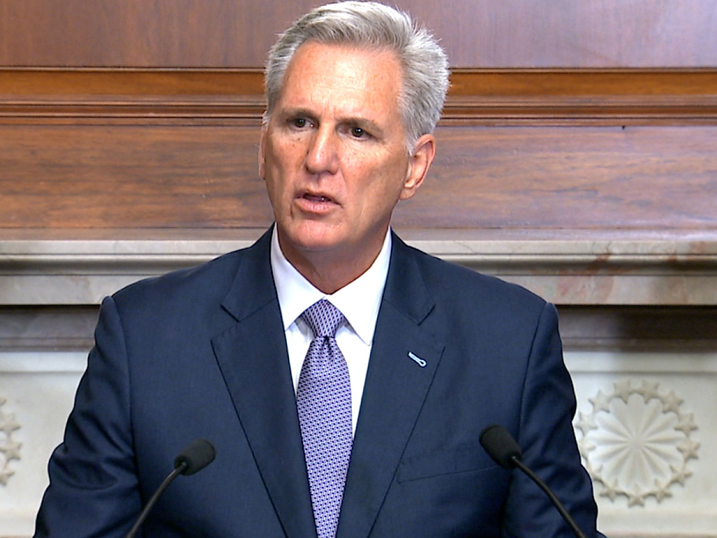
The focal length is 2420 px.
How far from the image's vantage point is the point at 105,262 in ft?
17.4

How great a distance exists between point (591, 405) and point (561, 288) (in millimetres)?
440

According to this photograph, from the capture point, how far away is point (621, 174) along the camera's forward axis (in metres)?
6.05

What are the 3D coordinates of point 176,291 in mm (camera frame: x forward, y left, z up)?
(3905, 293, -36)

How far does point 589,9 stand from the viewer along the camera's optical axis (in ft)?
19.8

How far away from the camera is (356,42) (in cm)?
371

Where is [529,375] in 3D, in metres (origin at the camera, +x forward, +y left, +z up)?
(3.87, -0.27, -0.17)

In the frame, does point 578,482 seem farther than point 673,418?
No

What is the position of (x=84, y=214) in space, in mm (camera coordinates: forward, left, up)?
(5971, 677, 135)

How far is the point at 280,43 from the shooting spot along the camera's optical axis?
12.5ft

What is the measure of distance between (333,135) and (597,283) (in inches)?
72.6

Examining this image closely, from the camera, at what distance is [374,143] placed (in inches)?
147

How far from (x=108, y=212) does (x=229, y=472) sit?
7.93ft

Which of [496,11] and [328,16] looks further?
[496,11]

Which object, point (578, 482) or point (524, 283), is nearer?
point (578, 482)

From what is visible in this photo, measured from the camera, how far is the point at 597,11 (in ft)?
19.8

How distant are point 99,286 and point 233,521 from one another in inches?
73.3

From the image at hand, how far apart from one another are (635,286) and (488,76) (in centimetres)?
91

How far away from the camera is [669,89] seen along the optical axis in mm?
6077

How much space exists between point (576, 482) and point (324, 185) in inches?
25.1

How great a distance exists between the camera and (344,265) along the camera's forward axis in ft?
12.7
